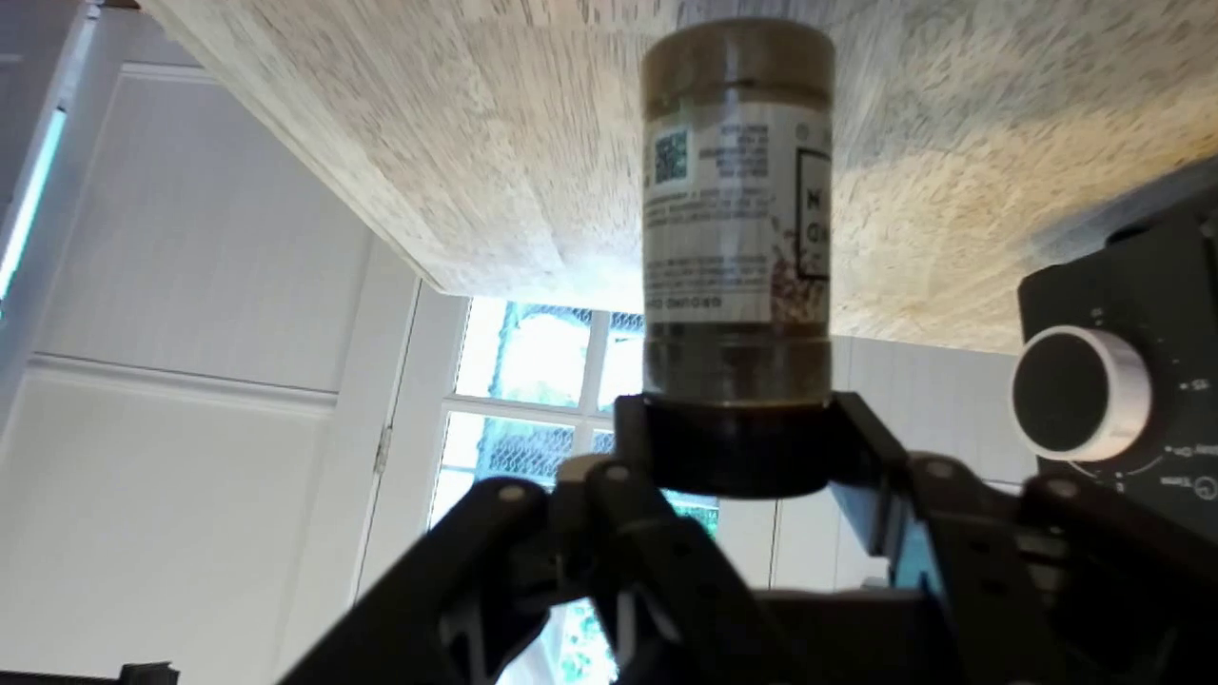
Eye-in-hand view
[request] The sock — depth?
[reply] no sock visible
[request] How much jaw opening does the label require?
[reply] roughly 4.1 cm
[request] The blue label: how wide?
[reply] not in this picture
